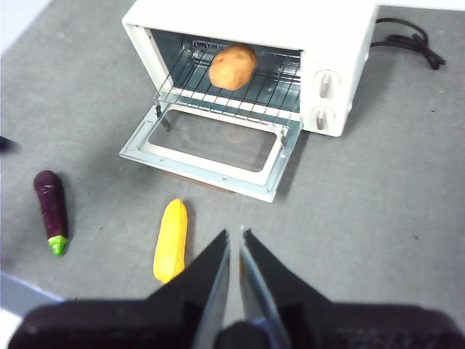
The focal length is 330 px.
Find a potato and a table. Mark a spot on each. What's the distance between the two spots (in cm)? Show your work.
Potato: at (232, 67), depth ≈ 51.8 cm
Table: at (377, 210), depth ≈ 51.8 cm
Difference in the image plane ≈ 32.1 cm
Depth difference = 51.8 - 51.8 = 0.0 cm
Straight-line distance = √(difference in the image plane² + depth difference²) = √(32.1² + 0.0²) = 32.1 cm
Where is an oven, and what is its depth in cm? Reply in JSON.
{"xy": [290, 22], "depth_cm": 45.2}
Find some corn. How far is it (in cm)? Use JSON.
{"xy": [170, 241], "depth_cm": 49.9}
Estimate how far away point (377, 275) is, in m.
0.472
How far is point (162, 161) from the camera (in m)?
0.564
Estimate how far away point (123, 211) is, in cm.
58.2
